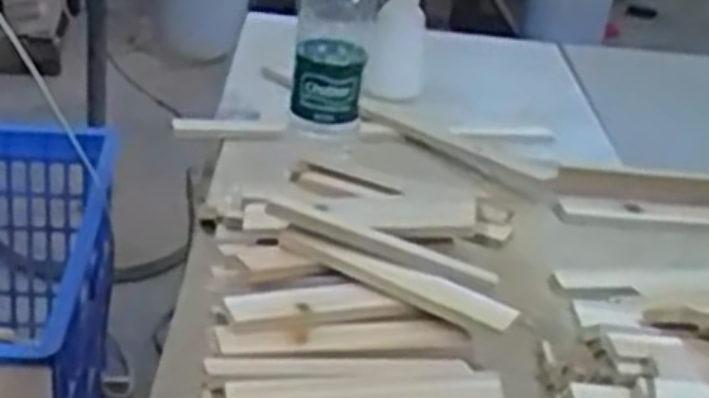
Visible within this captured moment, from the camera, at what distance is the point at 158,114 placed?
7.057ft

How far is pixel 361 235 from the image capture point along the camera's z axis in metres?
0.72

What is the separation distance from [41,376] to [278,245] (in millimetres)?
567

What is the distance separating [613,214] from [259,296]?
1.514 ft

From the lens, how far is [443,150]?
1072 mm

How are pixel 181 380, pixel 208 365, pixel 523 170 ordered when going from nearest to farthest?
pixel 208 365 < pixel 181 380 < pixel 523 170

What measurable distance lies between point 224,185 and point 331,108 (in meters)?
0.17

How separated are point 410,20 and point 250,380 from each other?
2.304 ft

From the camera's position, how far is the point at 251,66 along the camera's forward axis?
4.235ft

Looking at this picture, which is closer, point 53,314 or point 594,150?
point 594,150

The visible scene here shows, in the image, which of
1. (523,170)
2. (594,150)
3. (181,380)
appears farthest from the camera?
(594,150)

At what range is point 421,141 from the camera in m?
1.09

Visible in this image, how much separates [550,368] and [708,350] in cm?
10.8

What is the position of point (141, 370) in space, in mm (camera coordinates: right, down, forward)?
(-380, 306, 1995)

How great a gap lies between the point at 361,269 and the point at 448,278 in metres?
0.06

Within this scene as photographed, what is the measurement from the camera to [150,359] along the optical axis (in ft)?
6.57

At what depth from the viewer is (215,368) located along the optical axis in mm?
650

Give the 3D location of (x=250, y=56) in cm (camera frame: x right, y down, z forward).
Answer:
(-12.3, -16.8, 132.0)

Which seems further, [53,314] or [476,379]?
[53,314]

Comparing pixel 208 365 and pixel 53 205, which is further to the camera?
pixel 53 205

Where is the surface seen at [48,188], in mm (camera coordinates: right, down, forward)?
(-485, -17, 1761)

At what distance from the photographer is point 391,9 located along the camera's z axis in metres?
1.25

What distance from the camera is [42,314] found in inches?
71.55
